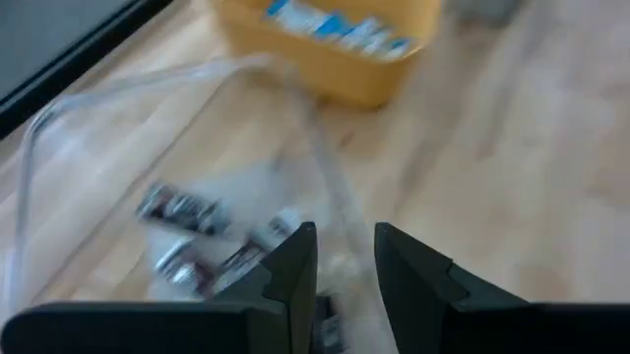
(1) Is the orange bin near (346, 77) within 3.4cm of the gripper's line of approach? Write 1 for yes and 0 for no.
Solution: 0
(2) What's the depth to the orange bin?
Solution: about 28.1cm
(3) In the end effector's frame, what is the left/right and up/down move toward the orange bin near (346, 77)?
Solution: right 1.5cm, then up 4.5cm
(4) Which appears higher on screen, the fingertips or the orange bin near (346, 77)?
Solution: the orange bin near (346, 77)
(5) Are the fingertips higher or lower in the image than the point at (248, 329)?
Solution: higher
